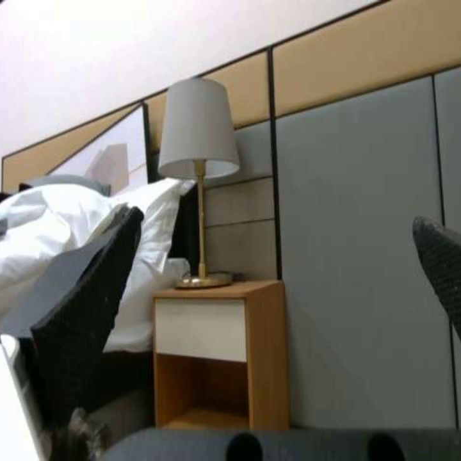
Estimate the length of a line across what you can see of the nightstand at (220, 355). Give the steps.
True size ≈ 46.4 cm
Edges: (153, 358), (286, 354)
Apparent size = √((286 − 153)² + (358 − 354)²) = 133 px
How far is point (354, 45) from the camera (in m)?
1.054
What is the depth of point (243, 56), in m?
1.257
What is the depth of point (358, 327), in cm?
104.3
